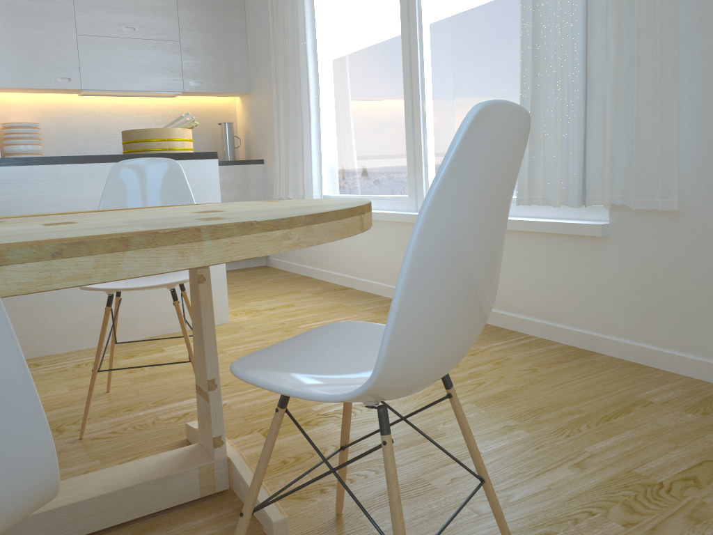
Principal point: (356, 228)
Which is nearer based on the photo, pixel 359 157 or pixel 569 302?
pixel 569 302

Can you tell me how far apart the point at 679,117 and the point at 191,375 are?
6.97ft

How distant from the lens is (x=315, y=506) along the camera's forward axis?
4.91 ft

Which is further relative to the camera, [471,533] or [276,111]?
[276,111]

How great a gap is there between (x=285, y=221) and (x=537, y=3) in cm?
189

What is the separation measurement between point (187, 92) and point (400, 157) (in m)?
2.36

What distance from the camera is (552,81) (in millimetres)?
2534

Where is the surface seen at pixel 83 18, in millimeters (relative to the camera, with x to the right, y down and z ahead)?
(-2124, -1632, 4790)

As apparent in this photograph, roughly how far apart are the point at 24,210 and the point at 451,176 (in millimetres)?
2649

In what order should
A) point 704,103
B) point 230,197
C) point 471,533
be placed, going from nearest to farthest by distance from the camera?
1. point 471,533
2. point 704,103
3. point 230,197

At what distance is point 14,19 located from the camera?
4553 millimetres

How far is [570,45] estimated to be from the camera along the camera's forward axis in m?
2.44

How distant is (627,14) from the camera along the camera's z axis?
224cm

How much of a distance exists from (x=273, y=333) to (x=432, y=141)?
1398 millimetres

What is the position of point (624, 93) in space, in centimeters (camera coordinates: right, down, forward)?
(99, -49, 226)

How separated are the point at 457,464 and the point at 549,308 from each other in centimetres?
130

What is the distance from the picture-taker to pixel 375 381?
859 mm

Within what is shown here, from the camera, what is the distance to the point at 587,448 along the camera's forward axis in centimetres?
173

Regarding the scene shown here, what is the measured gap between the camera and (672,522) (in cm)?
136

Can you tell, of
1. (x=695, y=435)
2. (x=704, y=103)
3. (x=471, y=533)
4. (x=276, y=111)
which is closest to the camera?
(x=471, y=533)

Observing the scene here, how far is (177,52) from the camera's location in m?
5.18

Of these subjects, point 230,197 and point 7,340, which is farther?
point 230,197

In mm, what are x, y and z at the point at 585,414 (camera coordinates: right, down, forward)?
(728, 591, 1955)
